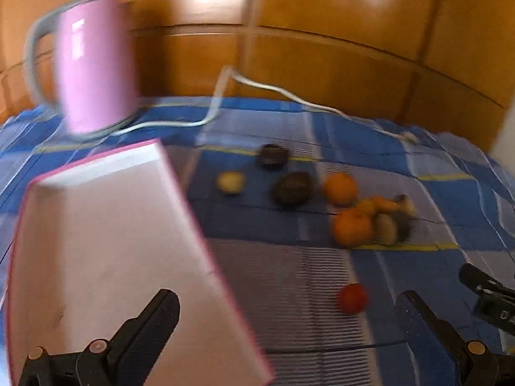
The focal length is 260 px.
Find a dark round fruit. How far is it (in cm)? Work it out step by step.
Pixel: (271, 157)
Endpoints: (259, 151), (285, 163)
Apparent size = sqrt((285 - 259)^2 + (163 - 151)^2) = 29 px
Actual size ≈ 3.8 cm
Depth = focal length * actual size / apparent size = 260 * 3.8 / 29 = 34.1 cm
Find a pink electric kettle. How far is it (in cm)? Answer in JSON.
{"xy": [95, 78], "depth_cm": 27.3}
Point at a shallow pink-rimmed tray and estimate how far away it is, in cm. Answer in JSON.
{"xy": [107, 232], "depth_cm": 20.9}
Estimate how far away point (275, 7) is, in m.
0.385
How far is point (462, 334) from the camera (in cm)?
18.9
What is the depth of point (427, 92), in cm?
51.8
